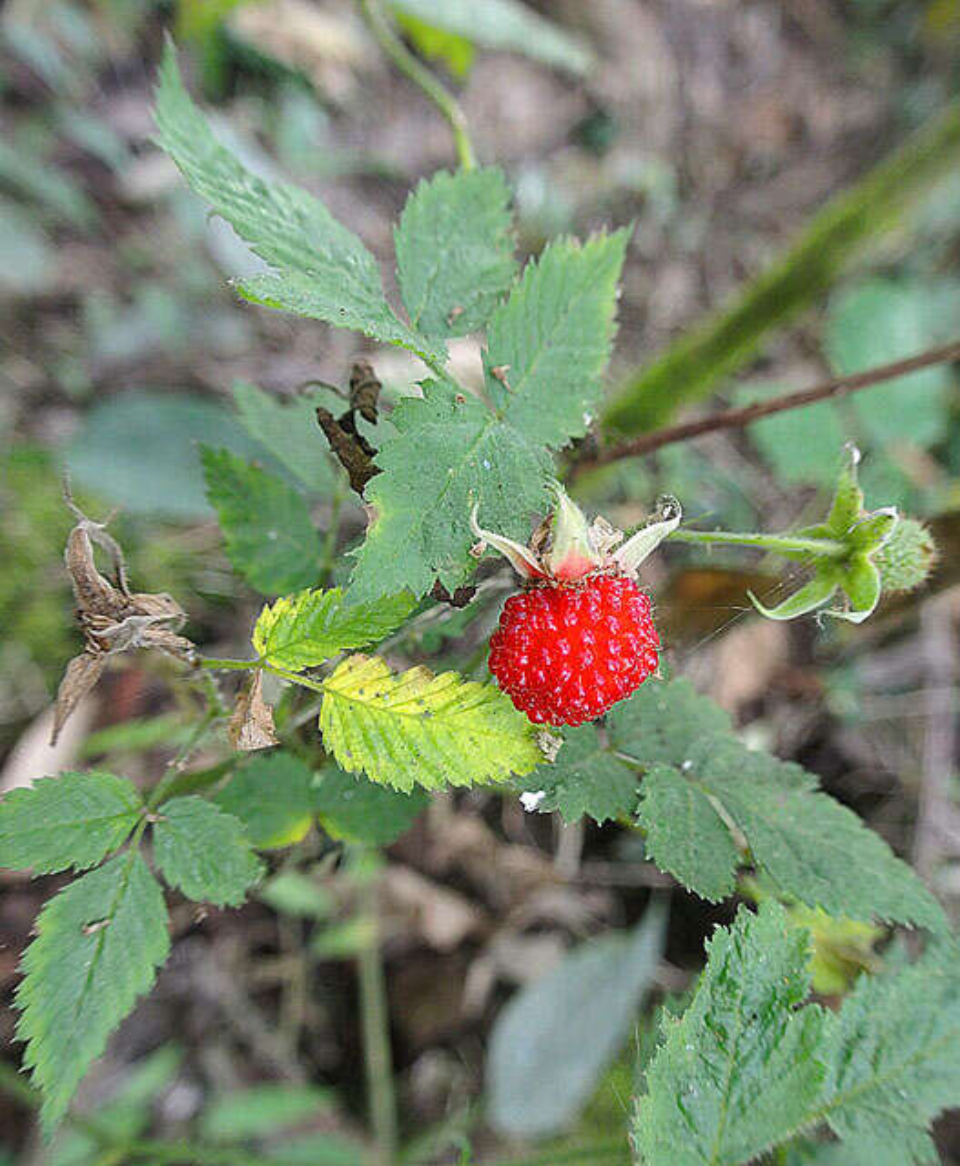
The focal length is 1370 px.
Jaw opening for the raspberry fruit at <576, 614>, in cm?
1.6

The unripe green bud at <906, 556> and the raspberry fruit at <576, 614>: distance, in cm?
4.3

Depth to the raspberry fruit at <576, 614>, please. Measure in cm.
14.0

